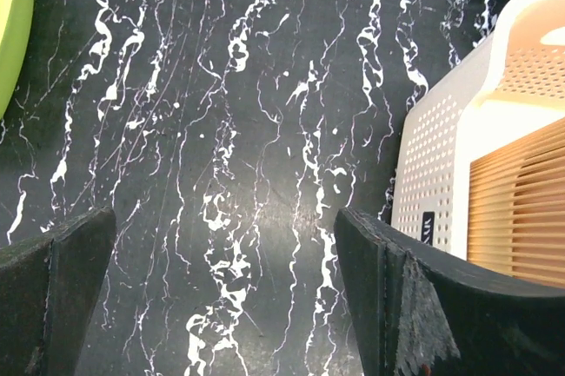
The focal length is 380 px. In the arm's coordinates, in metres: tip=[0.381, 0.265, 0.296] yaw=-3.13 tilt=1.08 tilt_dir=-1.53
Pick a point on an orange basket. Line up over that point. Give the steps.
Orange basket: pixel (545, 211)
Where the gripper would land: (244, 237)
Offset right in the picture ≈ 0.175 m
Offset up in the picture ≈ 0.006 m
Picture right, in the arm's axes = (cos(yaw), sin(yaw)) = (cos(-3.13), sin(-3.13)) = (-1.000, -0.012)
Picture up, in the arm's axes = (-sin(yaw), cos(yaw)) = (0.012, -1.000)
Move = offset right · picture right + offset up · picture up = 0.175 · (-1.000, -0.012) + 0.006 · (0.012, -1.000) = (-0.175, -0.008) m
Target = tip + move = (0.381, 0.265) + (-0.175, -0.008) = (0.206, 0.257) m
Distance to move = √((-0.175)² + (-0.008)²) = 0.175 m
Already lined up (within 0.02 m)? 0.175 ≥ 0.02, so no
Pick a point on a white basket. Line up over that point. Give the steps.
White basket: pixel (428, 168)
Where the gripper would land: (244, 237)
Offset right in the picture ≈ 0.164 m
Offset up in the picture ≈ 0.055 m
Picture right, in the arm's axes = (cos(yaw), sin(yaw)) = (cos(-3.13), sin(-3.13)) = (-1.000, -0.012)
Picture up, in the arm's axes = (-sin(yaw), cos(yaw)) = (0.012, -1.000)
Move = offset right · picture right + offset up · picture up = 0.164 · (-1.000, -0.012) + 0.055 · (0.012, -1.000) = (-0.163, -0.057) m
Target = tip + move = (0.381, 0.265) + (-0.163, -0.057) = (0.218, 0.208) m
Distance to move = √((-0.163)² + (-0.057)²) = 0.173 m
Already lined up (within 0.02 m)? 0.173 ≥ 0.02, so no
